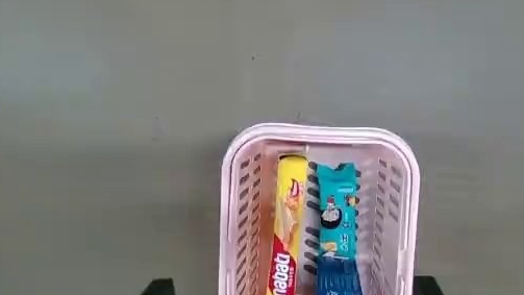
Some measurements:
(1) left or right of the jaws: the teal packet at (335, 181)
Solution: Right.
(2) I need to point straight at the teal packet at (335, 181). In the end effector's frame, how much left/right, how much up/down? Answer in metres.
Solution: Right 0.027 metres, down 0.046 metres.
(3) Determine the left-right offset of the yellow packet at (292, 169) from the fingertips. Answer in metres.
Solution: Left 0.025 metres.
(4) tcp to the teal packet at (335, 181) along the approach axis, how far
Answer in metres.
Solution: 0.367 metres.
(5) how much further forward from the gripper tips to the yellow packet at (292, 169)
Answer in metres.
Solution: 0.304 metres.
